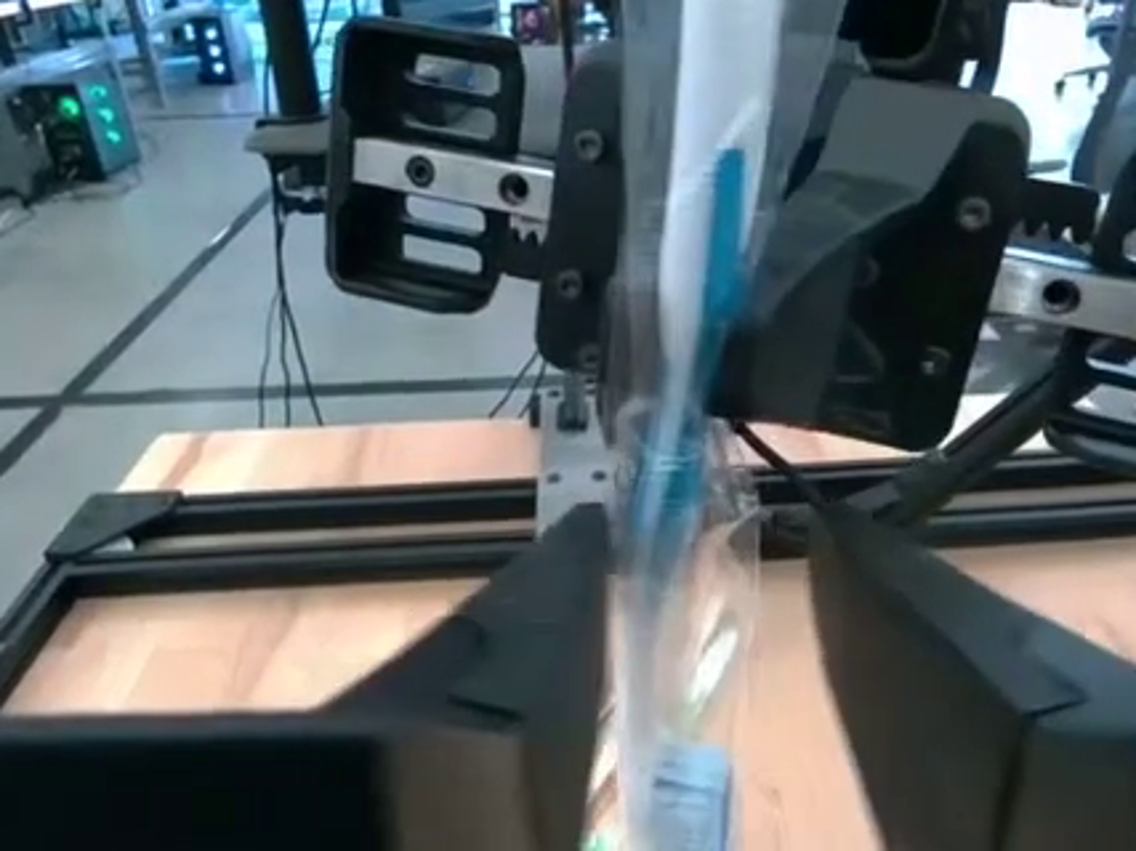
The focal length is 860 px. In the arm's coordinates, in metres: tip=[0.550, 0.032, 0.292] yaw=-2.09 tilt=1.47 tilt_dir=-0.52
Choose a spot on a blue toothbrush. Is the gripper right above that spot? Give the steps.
Blue toothbrush: at (679, 293)
Where the gripper would land: (703, 530)
Offset right in the image ≈ -0.002 m
Offset up in the image ≈ 0.005 m
Image right, in the arm's axes = (cos(yaw), sin(yaw)) = (cos(-2.09), sin(-2.09)) = (-0.496, -0.868)
Image up, in the arm's axes = (-sin(yaw), cos(yaw)) = (0.868, -0.496)
Move = offset right × image right + offset up × image up = -0.002 × (-0.496, -0.868) + 0.005 × (0.868, -0.496) = (0.005, -0.001) m
New position = tip + move = (0.550, 0.032) + (0.005, -0.001) = (0.555, 0.031) m
Distance to move = √(0.005² + (-0.001)²) = 0.005 m
Lined up (within 0.02 m)? 0.005 < 0.02, so yes
